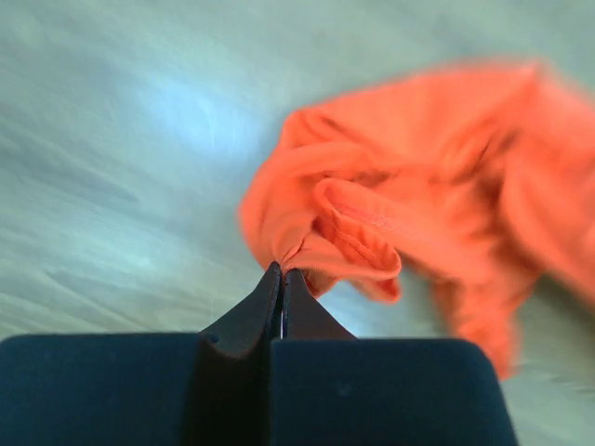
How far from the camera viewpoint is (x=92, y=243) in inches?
10.08

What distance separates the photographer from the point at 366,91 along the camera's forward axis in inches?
10.30

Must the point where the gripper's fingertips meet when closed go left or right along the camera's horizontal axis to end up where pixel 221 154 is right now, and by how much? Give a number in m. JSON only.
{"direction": "left", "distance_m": 0.050}

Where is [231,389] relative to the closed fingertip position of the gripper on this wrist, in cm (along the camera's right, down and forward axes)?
(-0.3, 0.3, -10.1)

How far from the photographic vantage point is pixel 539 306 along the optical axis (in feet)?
1.03

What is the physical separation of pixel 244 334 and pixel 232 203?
197mm

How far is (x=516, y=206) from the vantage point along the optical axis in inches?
10.35

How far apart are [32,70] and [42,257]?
0.13 meters

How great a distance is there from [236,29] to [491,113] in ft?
0.63

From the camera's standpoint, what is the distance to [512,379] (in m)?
0.32

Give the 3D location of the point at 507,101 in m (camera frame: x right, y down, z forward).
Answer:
(0.151, -0.091, 0.262)

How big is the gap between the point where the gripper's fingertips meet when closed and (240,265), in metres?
0.13

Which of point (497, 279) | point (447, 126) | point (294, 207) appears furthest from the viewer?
point (497, 279)

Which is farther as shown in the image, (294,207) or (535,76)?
(535,76)

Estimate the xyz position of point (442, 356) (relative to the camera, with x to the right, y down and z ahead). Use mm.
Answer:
(13, 11, 32)

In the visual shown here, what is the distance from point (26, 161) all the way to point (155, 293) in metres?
0.12

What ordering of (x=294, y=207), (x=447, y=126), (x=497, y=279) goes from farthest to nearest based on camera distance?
(x=497, y=279), (x=447, y=126), (x=294, y=207)

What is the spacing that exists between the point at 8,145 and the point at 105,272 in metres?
0.10

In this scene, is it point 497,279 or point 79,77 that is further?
point 497,279

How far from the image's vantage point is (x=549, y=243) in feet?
0.86

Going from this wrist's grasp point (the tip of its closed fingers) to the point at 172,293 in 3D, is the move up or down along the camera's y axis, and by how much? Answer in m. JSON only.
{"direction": "down", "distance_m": 0.030}

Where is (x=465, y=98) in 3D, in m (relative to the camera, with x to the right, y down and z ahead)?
(0.119, -0.093, 0.260)

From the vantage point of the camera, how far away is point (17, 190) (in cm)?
24.5

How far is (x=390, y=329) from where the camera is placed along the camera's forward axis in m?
0.30

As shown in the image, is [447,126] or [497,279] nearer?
[447,126]

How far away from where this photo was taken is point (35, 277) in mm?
253

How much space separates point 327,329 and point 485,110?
243 mm
